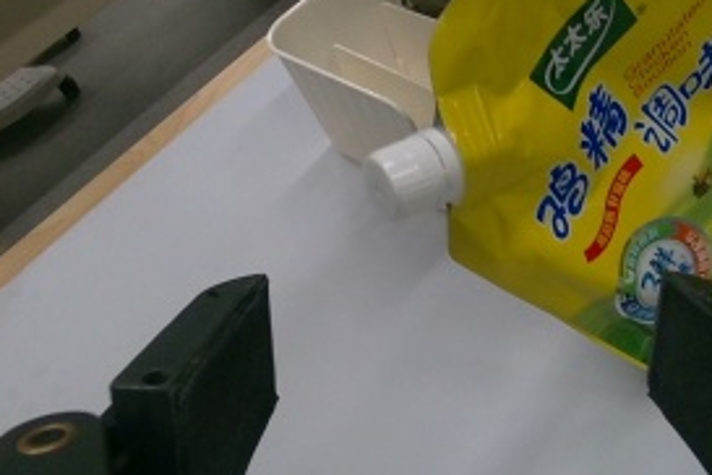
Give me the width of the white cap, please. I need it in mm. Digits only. 23
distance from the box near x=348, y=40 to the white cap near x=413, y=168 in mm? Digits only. 256
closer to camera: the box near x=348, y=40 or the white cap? white cap
